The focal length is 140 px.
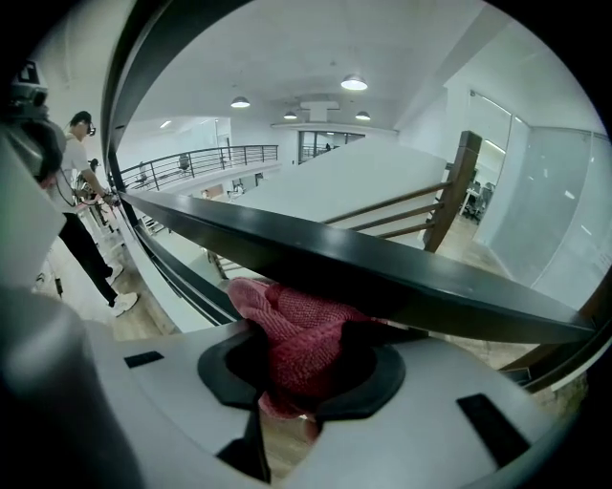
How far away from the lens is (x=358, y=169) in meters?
1.367

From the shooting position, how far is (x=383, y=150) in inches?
46.07

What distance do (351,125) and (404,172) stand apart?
6244 millimetres

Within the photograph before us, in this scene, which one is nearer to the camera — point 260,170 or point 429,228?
point 429,228

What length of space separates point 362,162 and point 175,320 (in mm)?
2021

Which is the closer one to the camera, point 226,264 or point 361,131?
point 226,264

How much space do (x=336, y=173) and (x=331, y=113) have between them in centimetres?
617.6

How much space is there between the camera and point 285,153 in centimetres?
767.1

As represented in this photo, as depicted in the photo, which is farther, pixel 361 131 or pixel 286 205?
pixel 361 131

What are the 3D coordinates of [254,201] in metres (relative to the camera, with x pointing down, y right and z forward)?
(-0.618, -0.754, 2.191)

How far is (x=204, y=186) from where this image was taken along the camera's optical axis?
14.936ft

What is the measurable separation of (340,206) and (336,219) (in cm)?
16.0

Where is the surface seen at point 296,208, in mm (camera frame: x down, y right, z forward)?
(-436, -80, 1919)

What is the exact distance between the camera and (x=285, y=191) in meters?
1.876

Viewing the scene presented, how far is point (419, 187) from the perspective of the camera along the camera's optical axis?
3.817ft

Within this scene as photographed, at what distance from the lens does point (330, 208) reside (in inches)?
67.32

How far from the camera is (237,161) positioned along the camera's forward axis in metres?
5.829
